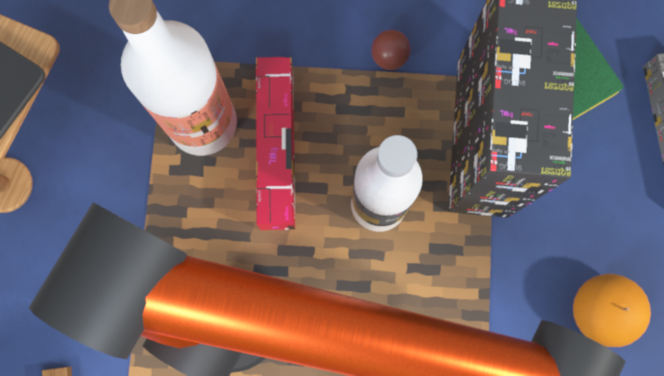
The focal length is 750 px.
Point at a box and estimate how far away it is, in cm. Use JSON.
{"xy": [275, 143], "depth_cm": 77.2}
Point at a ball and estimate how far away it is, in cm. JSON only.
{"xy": [391, 49], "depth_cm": 79.7}
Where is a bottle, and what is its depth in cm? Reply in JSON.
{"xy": [386, 184], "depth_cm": 62.5}
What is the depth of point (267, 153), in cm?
77.0
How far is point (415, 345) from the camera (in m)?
0.545
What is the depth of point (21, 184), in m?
0.806
